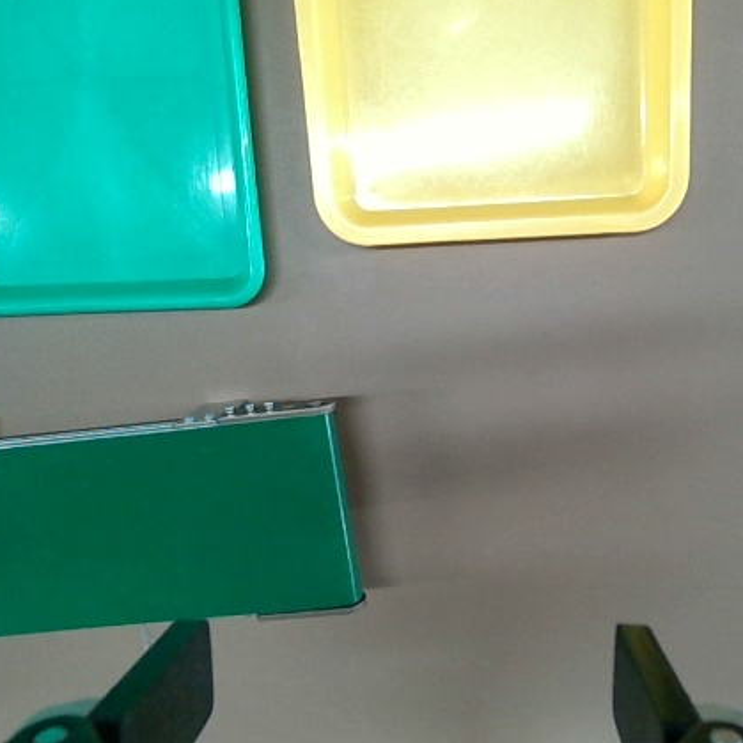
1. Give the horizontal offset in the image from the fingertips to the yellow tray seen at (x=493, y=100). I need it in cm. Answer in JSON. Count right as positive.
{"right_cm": 3.5}
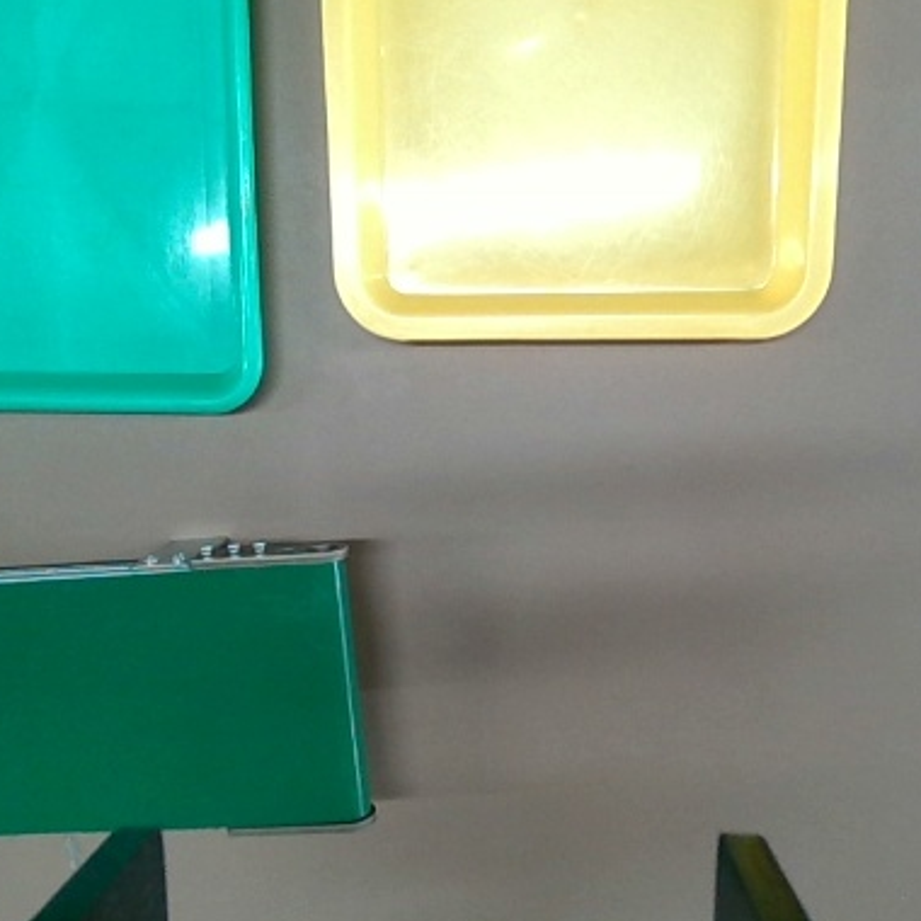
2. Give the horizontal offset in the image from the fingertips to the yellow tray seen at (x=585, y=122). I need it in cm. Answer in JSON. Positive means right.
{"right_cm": 5.4}
